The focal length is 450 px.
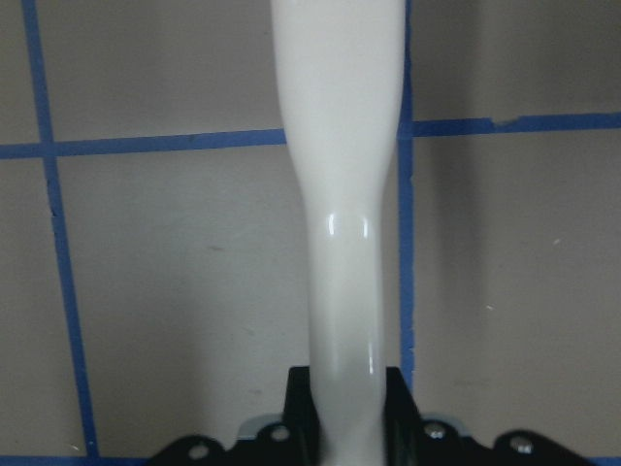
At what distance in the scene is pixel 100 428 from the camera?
1.127ft

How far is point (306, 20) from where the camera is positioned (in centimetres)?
12.6

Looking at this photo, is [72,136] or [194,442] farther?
[72,136]

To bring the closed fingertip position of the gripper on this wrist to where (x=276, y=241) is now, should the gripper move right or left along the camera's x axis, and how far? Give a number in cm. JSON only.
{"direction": "left", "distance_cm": 3.7}

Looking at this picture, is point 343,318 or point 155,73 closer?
point 343,318

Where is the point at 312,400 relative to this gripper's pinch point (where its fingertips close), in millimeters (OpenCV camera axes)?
(-12, -7, -22)

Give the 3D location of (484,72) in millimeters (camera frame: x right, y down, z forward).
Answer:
(108, -102, 282)

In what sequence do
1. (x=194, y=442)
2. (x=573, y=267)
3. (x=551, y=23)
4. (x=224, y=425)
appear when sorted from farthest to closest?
(x=224, y=425)
(x=573, y=267)
(x=551, y=23)
(x=194, y=442)

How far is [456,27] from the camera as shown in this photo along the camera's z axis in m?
0.279

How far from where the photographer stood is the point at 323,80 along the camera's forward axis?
5.01 inches

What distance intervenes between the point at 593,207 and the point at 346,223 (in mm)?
236

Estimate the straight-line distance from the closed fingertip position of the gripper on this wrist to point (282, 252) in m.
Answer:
0.160

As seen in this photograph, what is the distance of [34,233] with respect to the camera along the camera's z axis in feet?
1.050

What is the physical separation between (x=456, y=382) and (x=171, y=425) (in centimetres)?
21.3

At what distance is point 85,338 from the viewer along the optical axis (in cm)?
33.2

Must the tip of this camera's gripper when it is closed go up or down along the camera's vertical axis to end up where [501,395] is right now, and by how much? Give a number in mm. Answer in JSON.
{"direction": "down", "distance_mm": 56}

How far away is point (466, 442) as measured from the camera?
0.366ft

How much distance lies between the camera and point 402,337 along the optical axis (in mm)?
315

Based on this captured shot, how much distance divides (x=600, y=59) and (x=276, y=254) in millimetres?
239

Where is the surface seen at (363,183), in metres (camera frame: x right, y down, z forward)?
(0.015, -0.015, 0.132)

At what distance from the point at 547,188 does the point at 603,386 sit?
146mm

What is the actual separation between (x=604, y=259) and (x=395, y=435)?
244 mm

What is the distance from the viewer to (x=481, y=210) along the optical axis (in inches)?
11.69

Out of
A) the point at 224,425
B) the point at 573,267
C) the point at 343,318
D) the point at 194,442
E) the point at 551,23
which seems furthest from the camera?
the point at 224,425

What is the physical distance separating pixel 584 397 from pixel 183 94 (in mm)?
345

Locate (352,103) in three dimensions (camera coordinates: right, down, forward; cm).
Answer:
(1.2, -3.7, 12.7)

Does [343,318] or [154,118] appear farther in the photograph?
[154,118]
